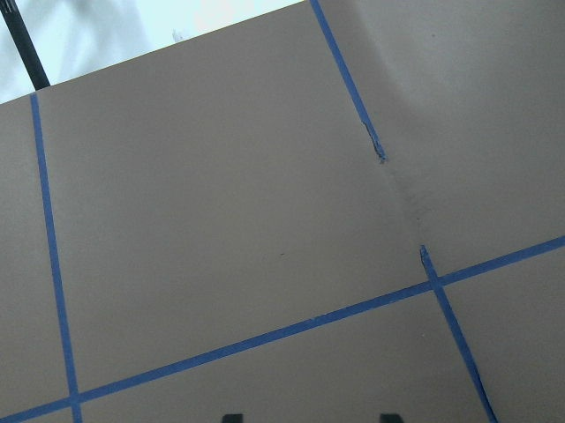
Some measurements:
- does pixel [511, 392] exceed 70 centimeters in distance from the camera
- No.
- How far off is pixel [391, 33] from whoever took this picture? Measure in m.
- It's about 0.518 meters away.
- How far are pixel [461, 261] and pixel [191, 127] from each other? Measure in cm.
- About 35.0 centimeters, straight-line.
